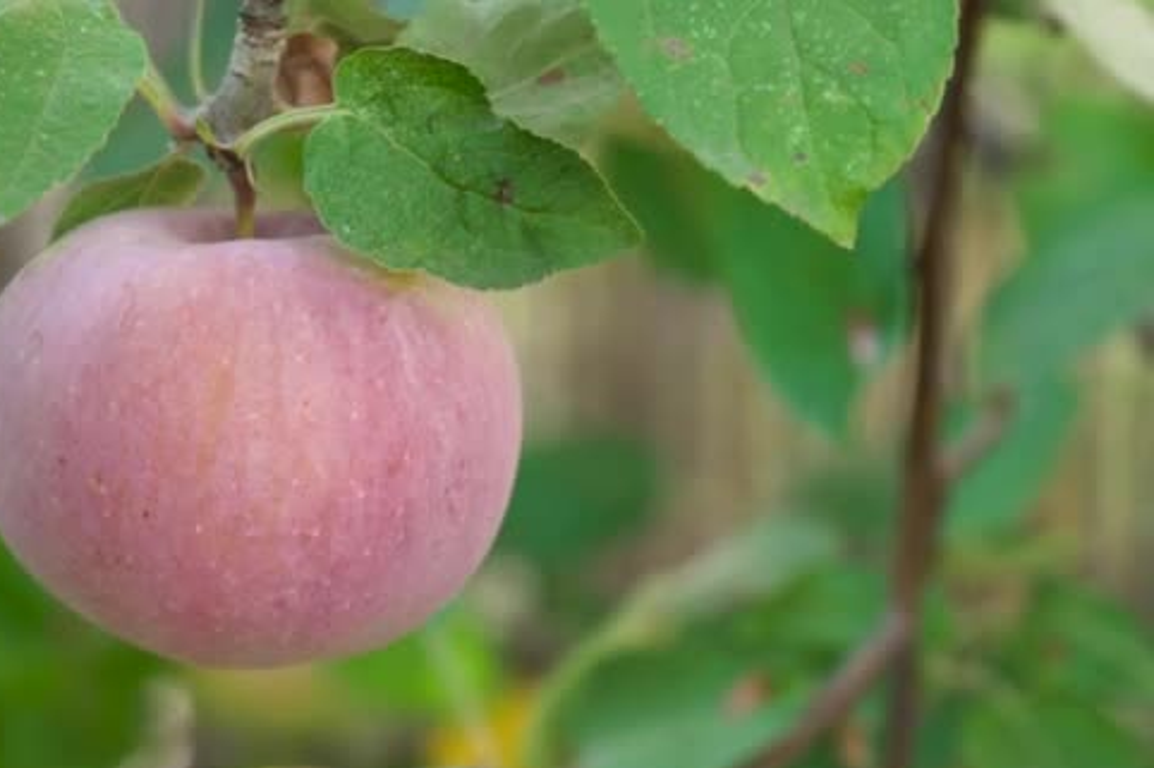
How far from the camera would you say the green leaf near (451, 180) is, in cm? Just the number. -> 42
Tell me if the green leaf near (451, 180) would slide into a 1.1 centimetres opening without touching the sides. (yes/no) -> no
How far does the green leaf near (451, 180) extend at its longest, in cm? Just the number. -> 4
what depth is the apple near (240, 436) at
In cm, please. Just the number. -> 42
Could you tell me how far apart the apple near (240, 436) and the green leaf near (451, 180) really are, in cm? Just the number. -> 4
